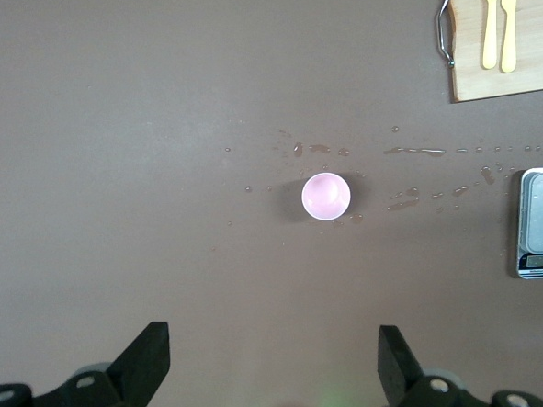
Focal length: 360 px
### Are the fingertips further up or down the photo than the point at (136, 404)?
up

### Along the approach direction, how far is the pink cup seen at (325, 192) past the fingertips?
432 mm

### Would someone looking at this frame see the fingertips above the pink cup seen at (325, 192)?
no

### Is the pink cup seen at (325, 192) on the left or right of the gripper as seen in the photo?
right

